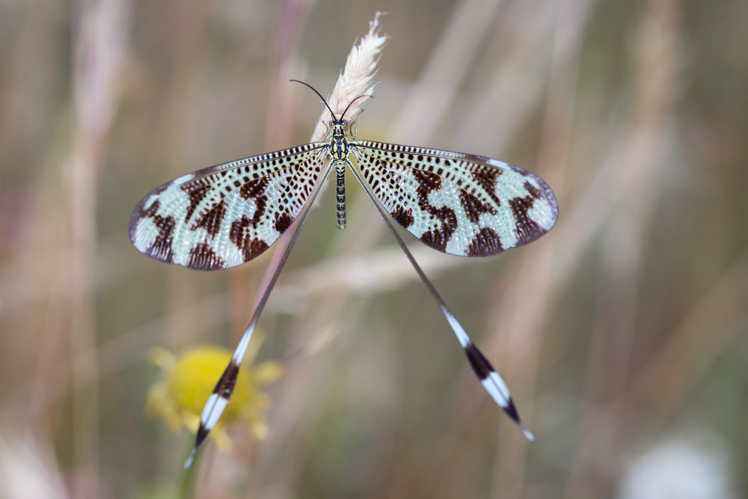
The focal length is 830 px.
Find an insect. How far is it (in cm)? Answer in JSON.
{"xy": [393, 188], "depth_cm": 10.8}
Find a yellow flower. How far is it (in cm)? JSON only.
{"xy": [200, 384], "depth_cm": 11.6}
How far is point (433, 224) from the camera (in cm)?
10.7
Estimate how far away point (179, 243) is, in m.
0.098
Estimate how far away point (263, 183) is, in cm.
10.3
